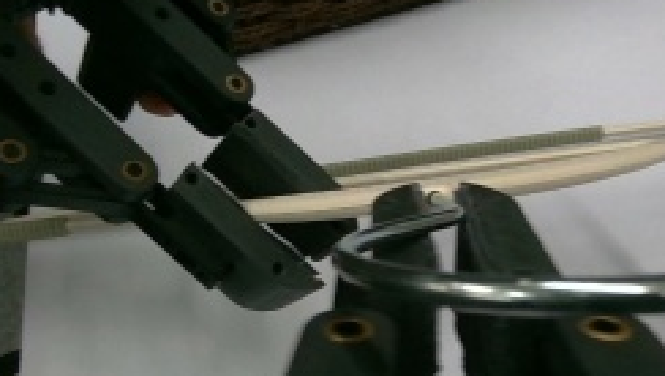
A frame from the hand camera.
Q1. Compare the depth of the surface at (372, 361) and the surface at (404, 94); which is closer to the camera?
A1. The surface at (372, 361)

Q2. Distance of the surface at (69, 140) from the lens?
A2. 0.125 m

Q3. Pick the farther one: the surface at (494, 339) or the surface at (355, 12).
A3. The surface at (355, 12)

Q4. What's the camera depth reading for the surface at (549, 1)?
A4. 0.315 m

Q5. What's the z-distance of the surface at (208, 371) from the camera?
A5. 0.195 m

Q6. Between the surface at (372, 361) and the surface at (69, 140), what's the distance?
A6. 0.086 m

